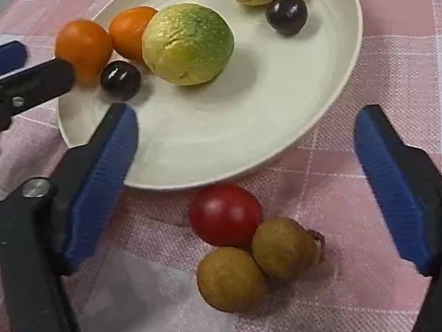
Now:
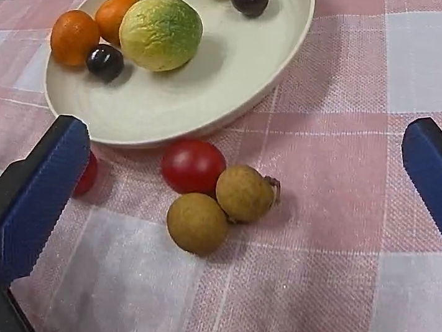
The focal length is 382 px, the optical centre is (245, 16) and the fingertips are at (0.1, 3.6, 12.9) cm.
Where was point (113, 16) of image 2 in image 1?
[128, 30]
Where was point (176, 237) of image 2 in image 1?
[206, 294]
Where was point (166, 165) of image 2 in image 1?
[195, 212]
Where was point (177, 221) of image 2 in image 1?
[208, 277]
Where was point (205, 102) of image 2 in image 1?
[239, 136]
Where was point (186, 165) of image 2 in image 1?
[218, 215]
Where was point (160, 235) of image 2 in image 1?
[187, 284]
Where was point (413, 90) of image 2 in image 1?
out of view
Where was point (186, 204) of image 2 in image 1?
[219, 260]
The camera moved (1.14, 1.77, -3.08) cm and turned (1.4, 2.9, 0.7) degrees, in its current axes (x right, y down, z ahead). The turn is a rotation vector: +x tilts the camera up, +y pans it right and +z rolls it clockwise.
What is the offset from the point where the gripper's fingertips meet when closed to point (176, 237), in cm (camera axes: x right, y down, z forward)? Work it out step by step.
Match in image 1: (206, 294)
Lens distortion: too large to triangulate
Depth by eye ~ 15.6 cm
Right of the camera ~ -3.3 cm
Down from the camera ~ 10.4 cm
From the fingertips = (right, down, depth) - fingertips = (-3.3, 10.4, 15.6) - (0.1, 3.6, 12.9) = (-3.4, 6.8, 2.7) cm
Between the fingers? no
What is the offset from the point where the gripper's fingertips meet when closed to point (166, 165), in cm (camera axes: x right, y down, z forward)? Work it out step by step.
Match in image 1: (195, 212)
Lens distortion: too large to triangulate
Depth by eye ~ 18.4 cm
Right of the camera ~ -4.0 cm
Down from the camera ~ 7.7 cm
From the fingertips = (right, down, depth) - fingertips = (-4.0, 7.7, 18.4) - (0.1, 3.6, 12.9) = (-4.1, 4.1, 5.5) cm
Between the fingers? no
